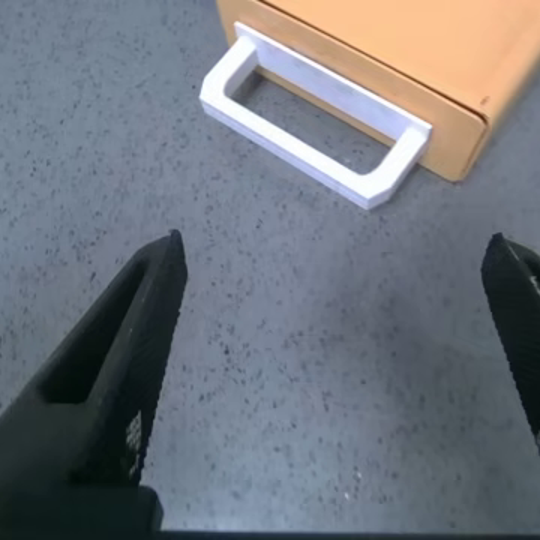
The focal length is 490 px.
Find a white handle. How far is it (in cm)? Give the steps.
Pixel: (368, 188)
Endpoints: (288, 161), (336, 74)
Size in pixels = sqrt((336 - 288)^2 + (161 - 74)^2) = 99 px
Actual size ≈ 6.2 cm
Depth = focal length * actual size / size in pixels = 490 * 6.2 / 99 = 30.7 cm
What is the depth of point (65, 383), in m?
0.080
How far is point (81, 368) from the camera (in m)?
0.083
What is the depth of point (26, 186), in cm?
35.6
